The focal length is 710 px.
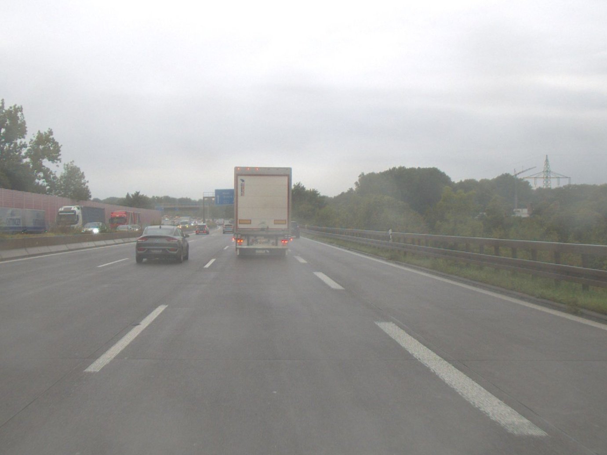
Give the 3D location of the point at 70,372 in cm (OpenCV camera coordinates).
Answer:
(-243, 144, 731)

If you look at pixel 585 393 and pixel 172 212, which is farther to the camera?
pixel 172 212

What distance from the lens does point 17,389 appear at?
21.6ft

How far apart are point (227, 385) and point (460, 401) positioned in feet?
7.08

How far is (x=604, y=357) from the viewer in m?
8.64

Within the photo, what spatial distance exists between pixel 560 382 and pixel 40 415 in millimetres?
4928

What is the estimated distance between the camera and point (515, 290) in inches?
660

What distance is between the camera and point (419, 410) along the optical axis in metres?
6.02

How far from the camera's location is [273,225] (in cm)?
3114

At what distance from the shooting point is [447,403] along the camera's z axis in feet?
20.8

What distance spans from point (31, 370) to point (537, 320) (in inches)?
319

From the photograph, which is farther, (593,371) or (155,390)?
(593,371)

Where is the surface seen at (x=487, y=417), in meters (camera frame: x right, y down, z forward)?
(1.51, 1.48, 5.91)

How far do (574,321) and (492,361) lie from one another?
4.30 m

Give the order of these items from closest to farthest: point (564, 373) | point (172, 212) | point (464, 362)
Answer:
point (564, 373)
point (464, 362)
point (172, 212)

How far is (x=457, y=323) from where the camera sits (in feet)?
37.9

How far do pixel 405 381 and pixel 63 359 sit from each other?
3848 millimetres

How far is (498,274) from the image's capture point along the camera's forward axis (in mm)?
19158

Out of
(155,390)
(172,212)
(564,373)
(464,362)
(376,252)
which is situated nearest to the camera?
(155,390)

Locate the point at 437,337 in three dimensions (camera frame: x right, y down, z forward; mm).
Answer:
(1891, 1480, 10126)

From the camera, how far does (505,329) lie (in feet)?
35.5

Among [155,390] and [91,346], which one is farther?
[91,346]

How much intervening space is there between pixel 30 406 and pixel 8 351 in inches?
108
